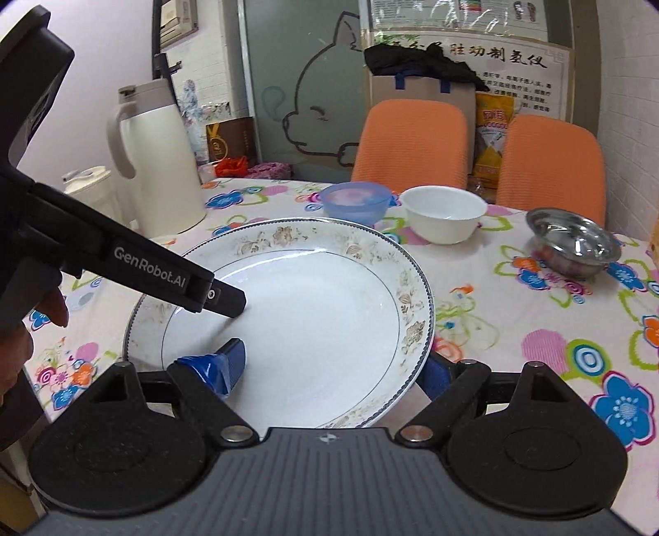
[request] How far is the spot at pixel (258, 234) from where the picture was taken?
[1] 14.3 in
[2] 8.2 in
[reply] [2] 8.2 in
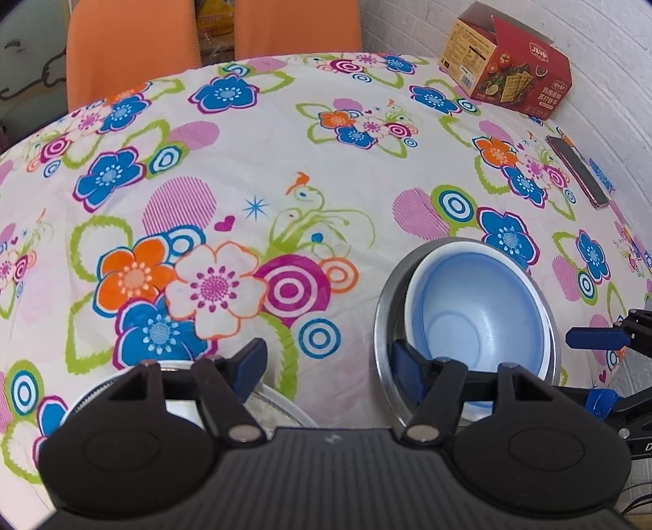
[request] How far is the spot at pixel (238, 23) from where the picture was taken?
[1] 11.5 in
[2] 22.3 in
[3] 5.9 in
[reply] [2] 22.3 in
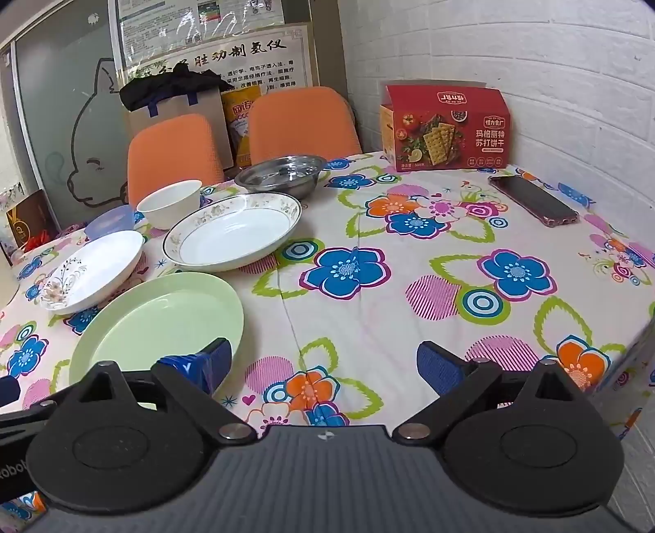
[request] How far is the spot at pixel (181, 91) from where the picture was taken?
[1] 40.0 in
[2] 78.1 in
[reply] [1] 40.0 in
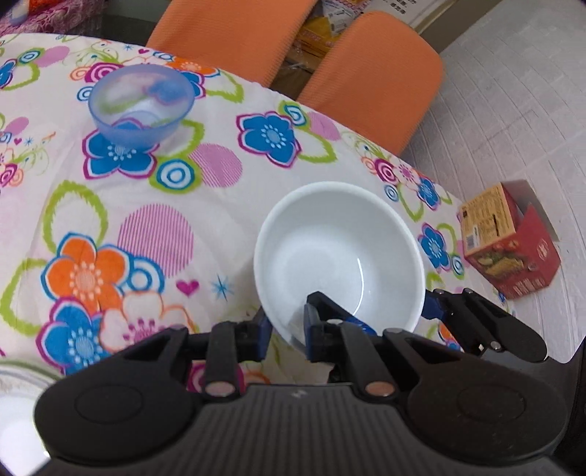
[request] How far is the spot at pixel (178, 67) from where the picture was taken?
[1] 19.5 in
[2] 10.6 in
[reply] [2] 10.6 in
